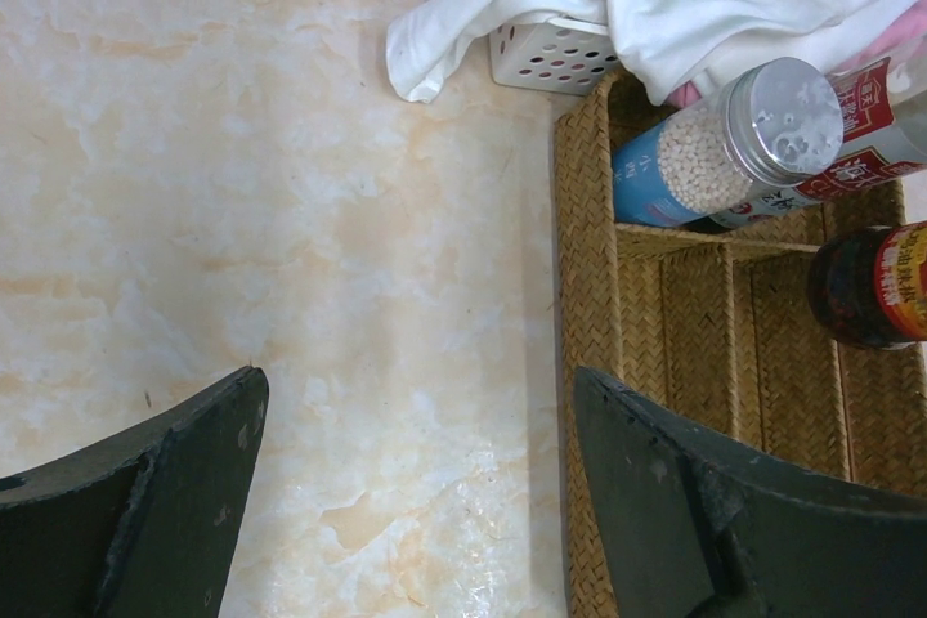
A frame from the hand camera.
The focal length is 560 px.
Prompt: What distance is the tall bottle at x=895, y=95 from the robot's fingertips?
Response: The tall bottle at x=895, y=95 is 28.5 cm away.

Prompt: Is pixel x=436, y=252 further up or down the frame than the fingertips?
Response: Pixel x=436, y=252 is further up in the frame.

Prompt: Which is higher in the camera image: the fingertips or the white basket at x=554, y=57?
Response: In the camera image, the white basket at x=554, y=57 appears higher than the fingertips.

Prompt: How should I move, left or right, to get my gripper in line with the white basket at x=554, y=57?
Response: Right, that's it.

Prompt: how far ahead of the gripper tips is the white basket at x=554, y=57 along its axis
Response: That'd be 26.3 cm.

